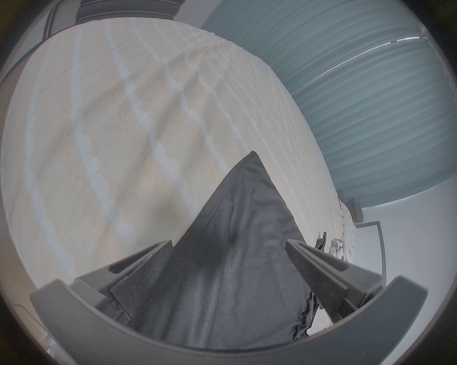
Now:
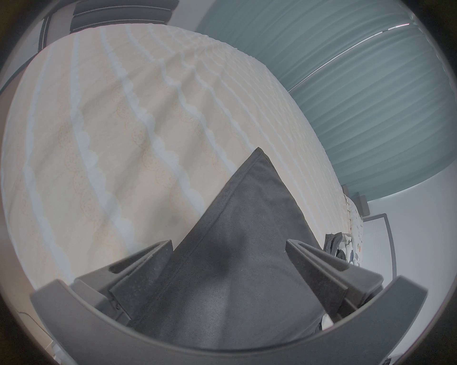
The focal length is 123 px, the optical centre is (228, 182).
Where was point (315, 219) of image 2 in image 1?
[307, 224]
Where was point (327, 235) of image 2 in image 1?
[318, 240]
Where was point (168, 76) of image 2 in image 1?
[171, 77]
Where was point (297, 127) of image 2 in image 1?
[297, 131]
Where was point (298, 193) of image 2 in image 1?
[292, 200]
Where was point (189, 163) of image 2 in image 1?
[188, 171]
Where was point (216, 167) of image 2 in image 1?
[214, 174]
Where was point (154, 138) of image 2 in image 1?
[155, 144]
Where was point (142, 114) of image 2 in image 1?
[143, 119]
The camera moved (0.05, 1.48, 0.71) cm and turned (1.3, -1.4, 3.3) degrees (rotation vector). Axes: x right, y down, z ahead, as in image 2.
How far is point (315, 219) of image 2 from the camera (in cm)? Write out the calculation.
In image 1: (307, 224)
Lens distortion: too large to triangulate
Depth by eye ≈ 32.5 cm
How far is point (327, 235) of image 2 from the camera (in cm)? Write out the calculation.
In image 1: (318, 240)
Lens distortion: too large to triangulate
Depth by eye ≈ 35.4 cm
